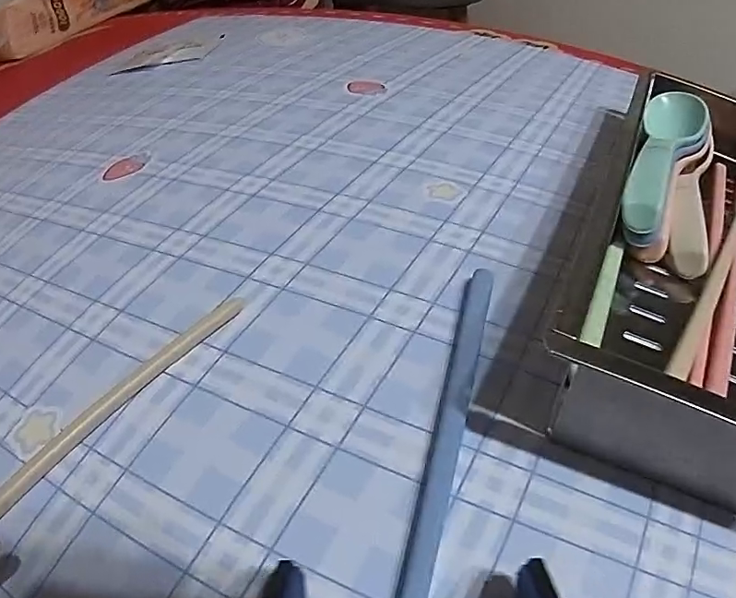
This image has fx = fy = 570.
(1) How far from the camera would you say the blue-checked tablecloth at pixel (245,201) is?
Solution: 0.25 m
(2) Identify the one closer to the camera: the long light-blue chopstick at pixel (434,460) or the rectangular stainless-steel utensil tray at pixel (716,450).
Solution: the rectangular stainless-steel utensil tray
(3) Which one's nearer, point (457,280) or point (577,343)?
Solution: point (577,343)
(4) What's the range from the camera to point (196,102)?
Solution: 0.36 m
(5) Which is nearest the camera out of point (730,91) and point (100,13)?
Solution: point (100,13)
